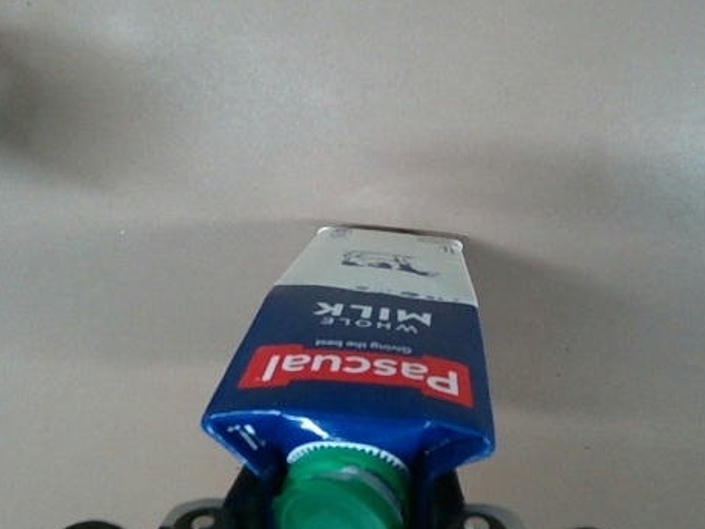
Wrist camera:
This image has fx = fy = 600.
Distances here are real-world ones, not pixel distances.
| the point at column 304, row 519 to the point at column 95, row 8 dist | 31cm. |
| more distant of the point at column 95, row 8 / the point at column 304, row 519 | The point at column 95, row 8. |
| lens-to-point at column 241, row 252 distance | 35cm. |
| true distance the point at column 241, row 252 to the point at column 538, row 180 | 17cm. |
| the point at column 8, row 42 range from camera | 34cm. |
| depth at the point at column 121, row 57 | 33cm. |
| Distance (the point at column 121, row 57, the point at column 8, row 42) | 6cm. |
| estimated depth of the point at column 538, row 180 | 32cm. |
